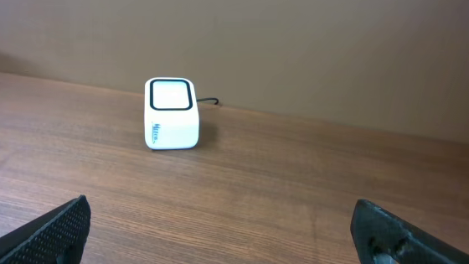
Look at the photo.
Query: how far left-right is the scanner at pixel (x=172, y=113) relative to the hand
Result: left 3.3 inches
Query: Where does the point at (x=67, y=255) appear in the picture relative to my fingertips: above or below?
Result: below
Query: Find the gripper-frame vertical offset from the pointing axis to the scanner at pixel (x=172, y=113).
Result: down 4.6 inches
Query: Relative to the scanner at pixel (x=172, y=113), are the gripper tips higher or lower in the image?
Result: lower
